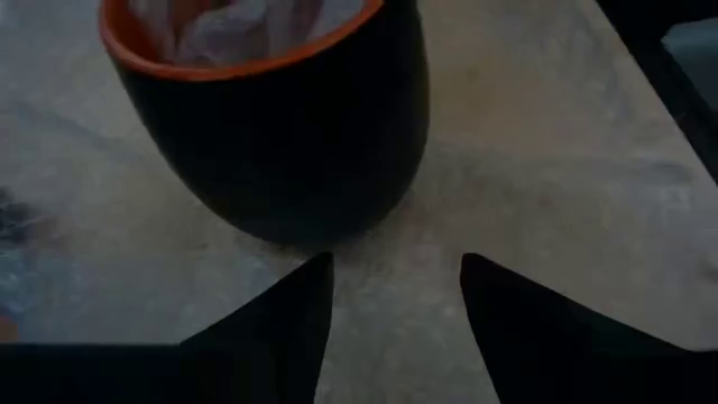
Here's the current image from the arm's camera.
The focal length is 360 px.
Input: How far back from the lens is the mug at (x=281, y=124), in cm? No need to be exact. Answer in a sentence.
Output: Looking through the camera, the mug at (x=281, y=124) is about 10 centimetres away.
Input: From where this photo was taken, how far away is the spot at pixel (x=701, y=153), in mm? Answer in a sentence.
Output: The distance from the camera to the spot at pixel (x=701, y=153) is 180 millimetres.
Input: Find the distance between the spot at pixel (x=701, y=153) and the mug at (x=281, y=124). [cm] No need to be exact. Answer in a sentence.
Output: The vector from the spot at pixel (x=701, y=153) to the mug at (x=281, y=124) has a length of 21 centimetres.
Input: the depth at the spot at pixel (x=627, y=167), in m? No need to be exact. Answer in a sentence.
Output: In camera coordinates, the spot at pixel (x=627, y=167) has a depth of 0.18 metres.
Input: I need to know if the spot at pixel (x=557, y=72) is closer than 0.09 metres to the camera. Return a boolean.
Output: False
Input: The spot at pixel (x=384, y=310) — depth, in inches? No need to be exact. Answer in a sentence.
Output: The z-distance from the camera to the spot at pixel (x=384, y=310) is 6 inches.
